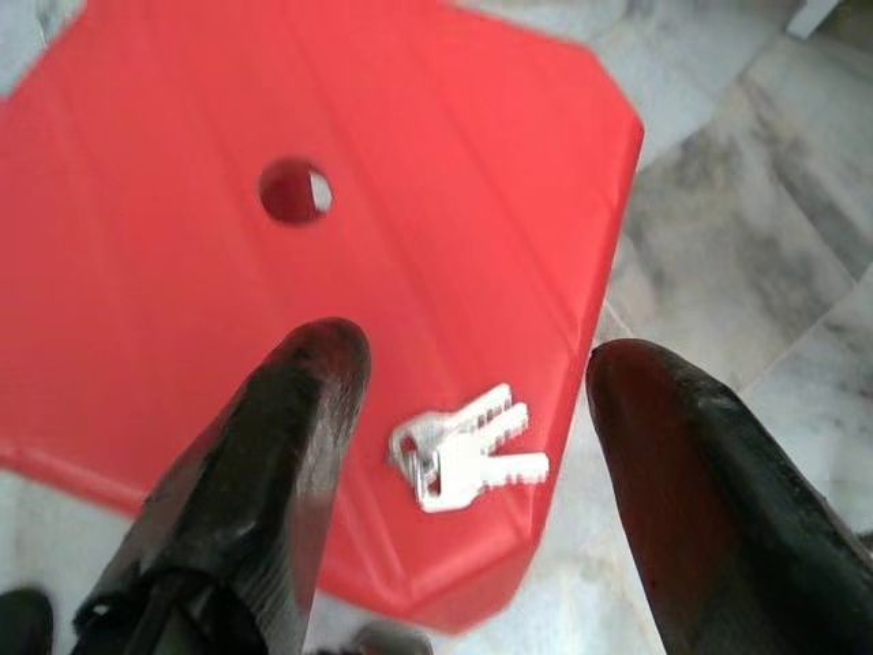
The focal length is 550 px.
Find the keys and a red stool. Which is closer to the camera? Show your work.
Keys: pixel (464, 448), depth ≈ 18.9 cm
Red stool: pixel (206, 313), depth ≈ 21.0 cm
Comparison: 18.9 < 21.0
Closer to the camera: keys
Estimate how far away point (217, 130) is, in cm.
23.9
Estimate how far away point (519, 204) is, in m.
0.24
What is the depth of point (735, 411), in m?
0.07
